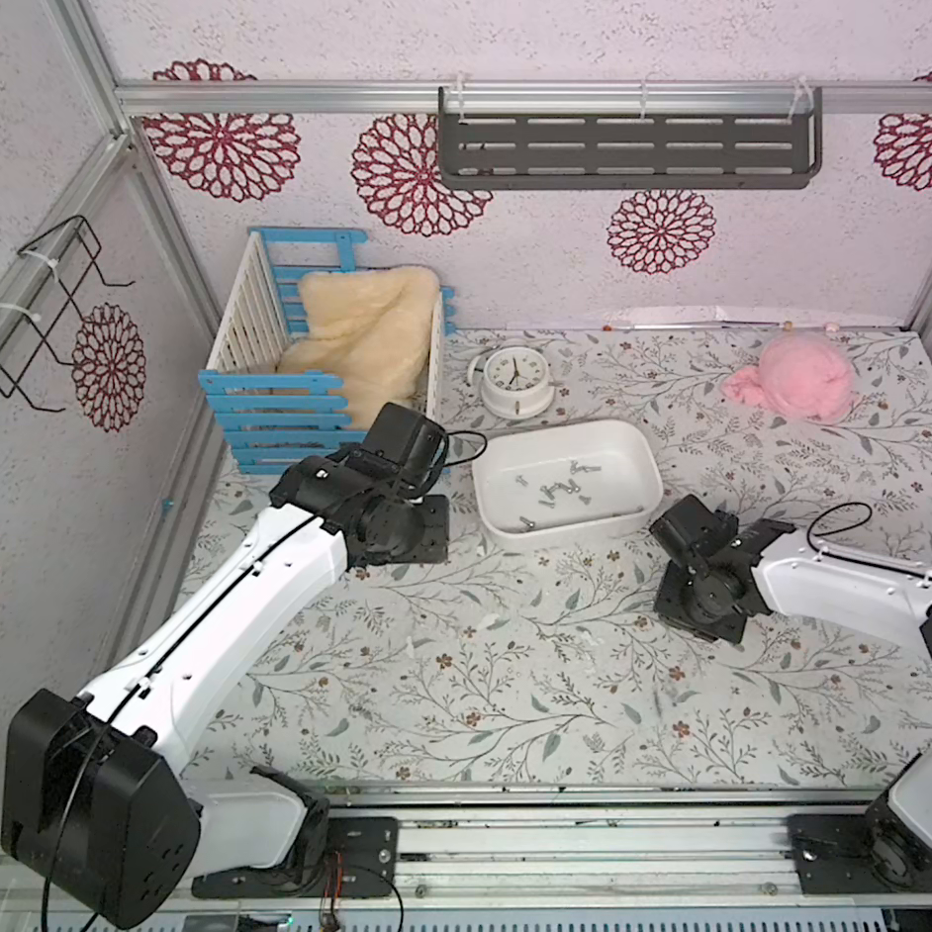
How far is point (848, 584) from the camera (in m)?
0.564
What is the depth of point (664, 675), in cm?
87.8
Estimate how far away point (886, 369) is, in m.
1.187
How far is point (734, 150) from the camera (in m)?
0.953
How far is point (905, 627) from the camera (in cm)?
52.2
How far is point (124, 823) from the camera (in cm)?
38.8
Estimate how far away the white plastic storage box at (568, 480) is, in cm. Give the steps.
Real span ≈ 26.6 cm
Edges: (475, 496), (662, 464)
Span in pixels = √((662 − 475)² + (496 − 464)²) = 190 px
Focal length ≈ 740 px
Distance from the camera = focal length × real span / span in pixels = 740 × 26.6 / 190 = 103.6 cm
